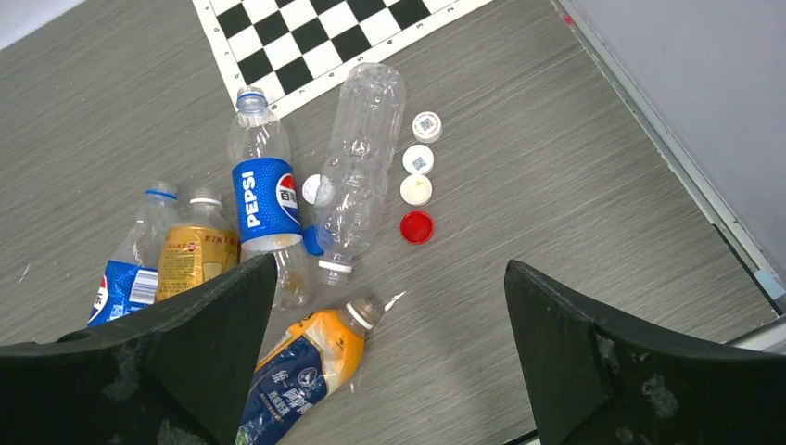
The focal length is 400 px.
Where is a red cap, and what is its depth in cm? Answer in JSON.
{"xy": [417, 225], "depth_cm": 38.6}
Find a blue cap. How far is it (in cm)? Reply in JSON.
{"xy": [312, 243], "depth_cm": 39.8}
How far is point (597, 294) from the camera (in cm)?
35.3
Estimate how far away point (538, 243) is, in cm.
37.0
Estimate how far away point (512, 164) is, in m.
0.39
